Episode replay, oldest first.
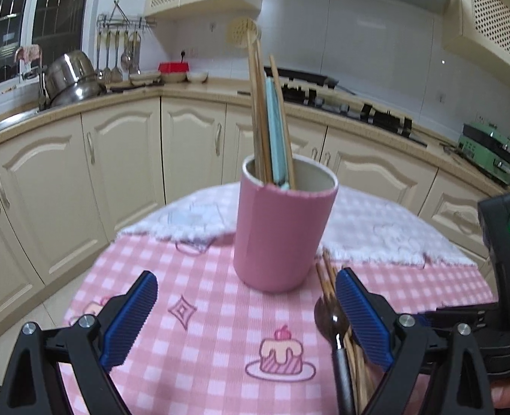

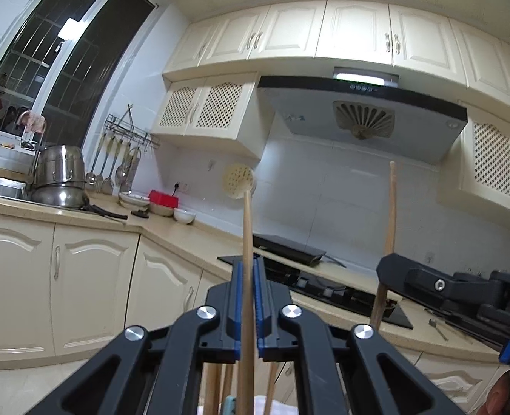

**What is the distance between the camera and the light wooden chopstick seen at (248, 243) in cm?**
13.7 cm.

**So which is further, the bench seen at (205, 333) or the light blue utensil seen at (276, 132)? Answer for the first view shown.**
The light blue utensil.

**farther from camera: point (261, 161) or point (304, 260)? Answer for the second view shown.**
Point (261, 161).

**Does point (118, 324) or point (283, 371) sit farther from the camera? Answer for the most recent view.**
Point (118, 324).

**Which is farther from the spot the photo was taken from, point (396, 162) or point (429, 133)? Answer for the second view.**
Point (396, 162).

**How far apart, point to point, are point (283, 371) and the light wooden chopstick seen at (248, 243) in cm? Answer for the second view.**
71.9 cm.

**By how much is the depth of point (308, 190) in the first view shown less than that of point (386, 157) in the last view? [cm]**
88.8 cm.

